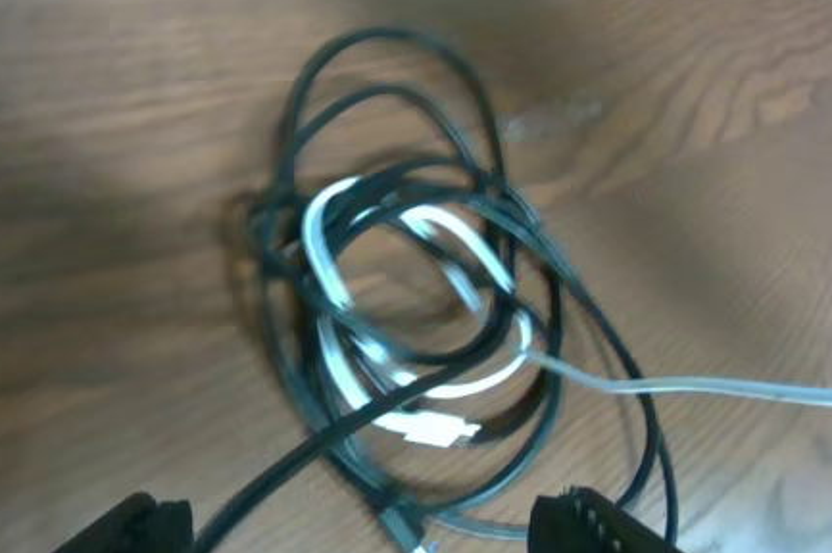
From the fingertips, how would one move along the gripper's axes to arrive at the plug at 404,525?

1.6 cm to the right, 8.9 cm down, 8.7 cm forward.

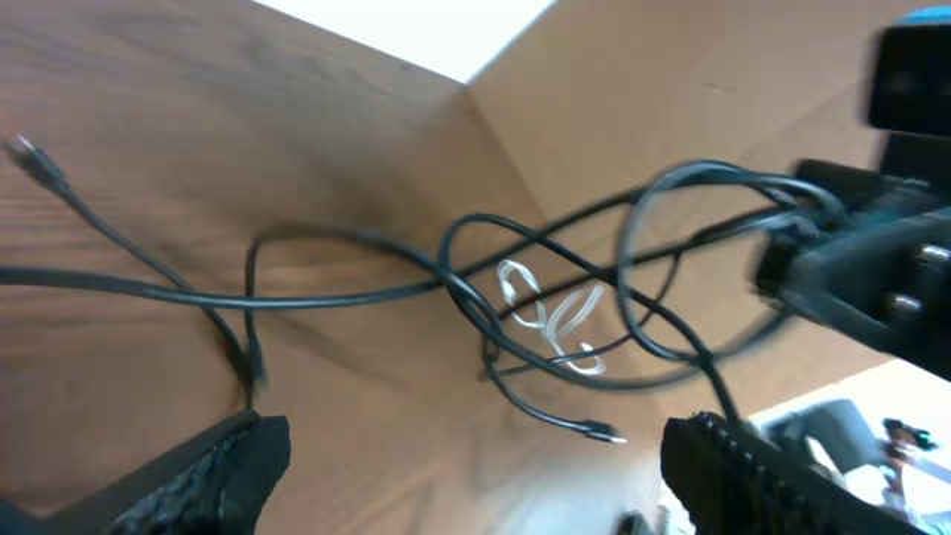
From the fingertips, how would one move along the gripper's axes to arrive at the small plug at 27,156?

26.3 cm to the left, 0.8 cm up, 20.7 cm forward.

